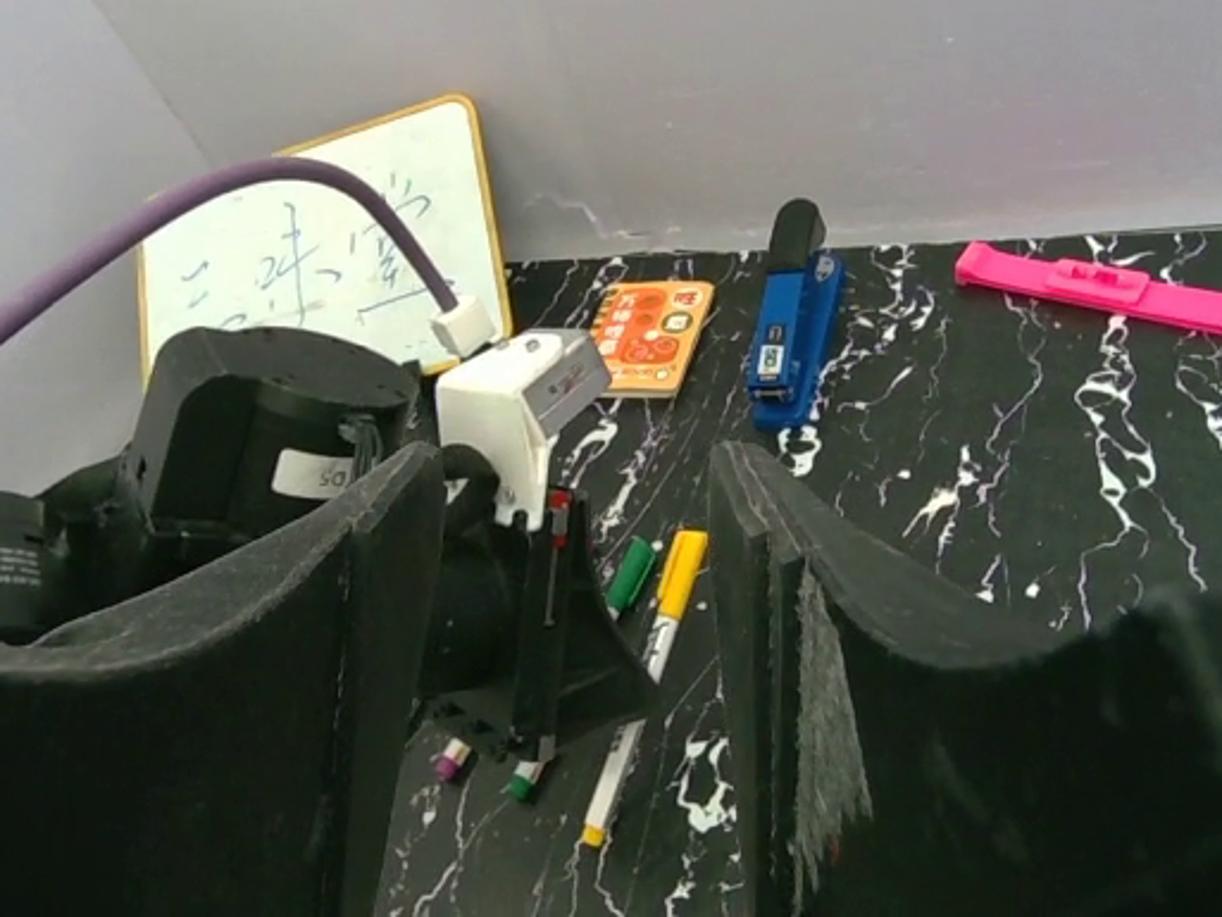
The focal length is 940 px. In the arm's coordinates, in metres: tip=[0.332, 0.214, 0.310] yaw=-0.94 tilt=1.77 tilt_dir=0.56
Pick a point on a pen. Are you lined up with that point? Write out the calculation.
Pen: at (680, 553)
Where the gripper would land, going straight down: below the picture
Error right in the picture ≈ -0.056 m
Error up in the picture ≈ 0.207 m
Picture right, in the arm's axes = (cos(yaw), sin(yaw)) = (cos(-0.94), sin(-0.94)) = (0.590, -0.808)
Picture up, in the arm's axes = (-sin(yaw), cos(yaw)) = (0.808, 0.590)
Move = error right × picture right + error up × picture up = -0.056 × (0.590, -0.808) + 0.207 × (0.808, 0.590) = (0.134, 0.167) m
Target = tip + move = (0.332, 0.214) + (0.134, 0.167) = (0.466, 0.381) m
Distance to move = √(0.134² + 0.167²) = 0.214 m
Lined up (within 0.02 m)? 0.214 ≥ 0.02, so no
